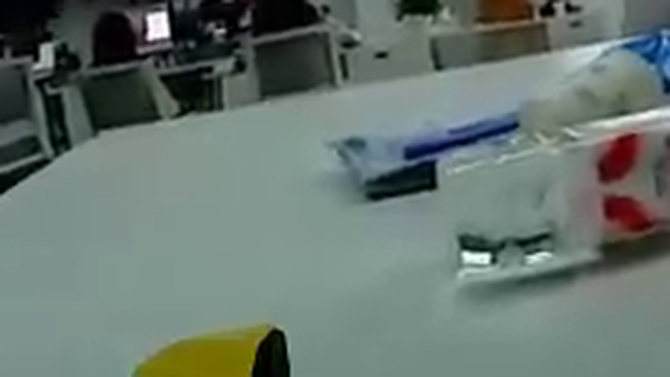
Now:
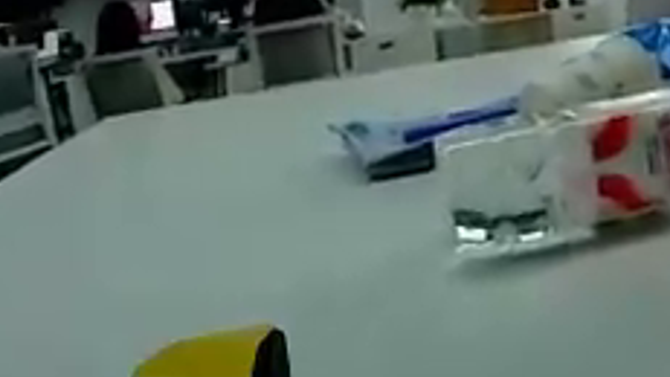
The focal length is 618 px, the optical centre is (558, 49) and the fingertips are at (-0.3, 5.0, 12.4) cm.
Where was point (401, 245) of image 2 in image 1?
[402, 264]
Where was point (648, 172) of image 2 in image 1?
[655, 193]
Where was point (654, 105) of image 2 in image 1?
[659, 124]
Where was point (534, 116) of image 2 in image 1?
[536, 134]
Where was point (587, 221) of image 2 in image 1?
[592, 243]
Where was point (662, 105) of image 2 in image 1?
[668, 124]
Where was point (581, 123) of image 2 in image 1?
[586, 143]
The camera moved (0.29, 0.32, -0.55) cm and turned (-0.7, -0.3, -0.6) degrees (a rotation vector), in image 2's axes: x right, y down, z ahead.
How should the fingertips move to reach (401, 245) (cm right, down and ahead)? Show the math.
Match in image 1: (402, 264)
Lens distortion: too large to triangulate
Depth: about 28.6 cm
Right of the camera: about -7.7 cm
Down from the camera: about 9.6 cm
From the fingertips = (right, down, depth) - fingertips = (-7.7, 9.6, 28.6) - (-0.3, 5.0, 12.4) = (-7.4, 4.6, 16.2) cm
Between the fingers? no
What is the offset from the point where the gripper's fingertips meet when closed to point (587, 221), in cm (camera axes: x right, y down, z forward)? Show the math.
Match in image 1: (592, 243)
Lens distortion: too large to triangulate
Depth: about 27.2 cm
Right of the camera: about 1.3 cm
Down from the camera: about 7.8 cm
From the fingertips = (right, down, depth) - fingertips = (1.3, 7.8, 27.2) - (-0.3, 5.0, 12.4) = (1.6, 2.8, 14.8) cm
Between the fingers? no
